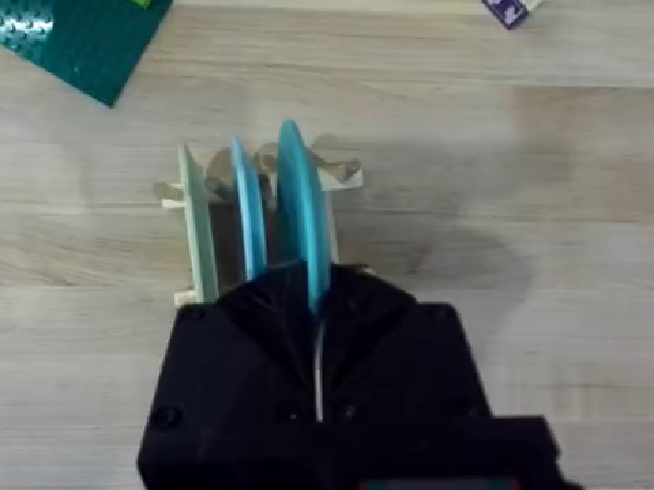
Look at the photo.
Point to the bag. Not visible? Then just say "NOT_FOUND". NOT_FOUND
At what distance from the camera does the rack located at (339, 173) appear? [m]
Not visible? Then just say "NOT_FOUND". 0.315 meters
